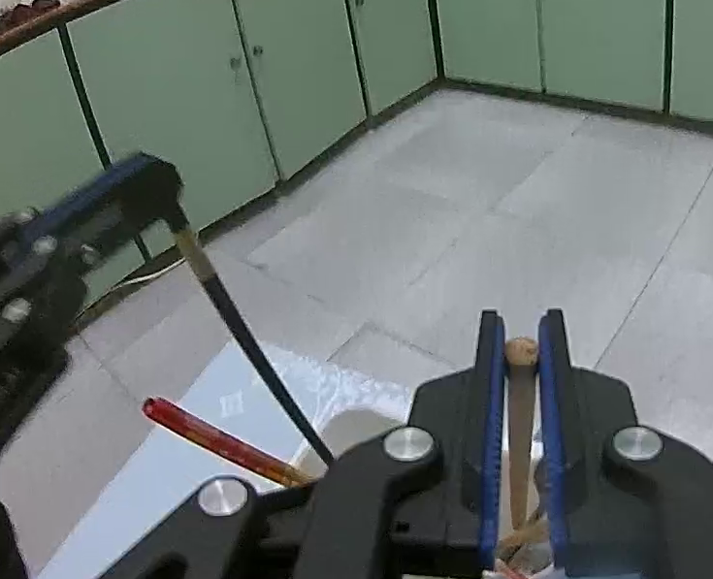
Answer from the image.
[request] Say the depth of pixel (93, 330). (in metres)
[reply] 1.56 metres
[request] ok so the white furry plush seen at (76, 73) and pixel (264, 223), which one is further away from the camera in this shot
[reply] no white furry plush visible
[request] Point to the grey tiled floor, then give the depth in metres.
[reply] (664, 248), 1.28 metres
